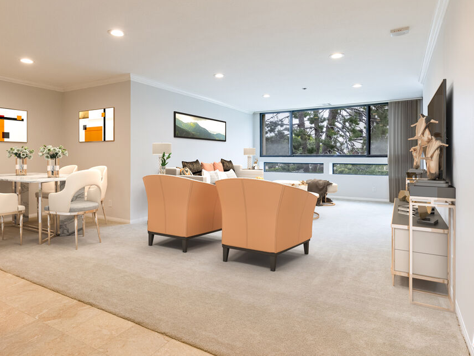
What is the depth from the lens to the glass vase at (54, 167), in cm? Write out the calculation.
Edge pixels: (53, 158), (53, 177)
Actual span across the view ≈ 26.6 cm
Span in the image = 177 - 158 = 19 px
Focal length ≈ 320 px
Depth = focal length * actual span / span in the image = 320 * 26.6 / 19 = 448.0 cm
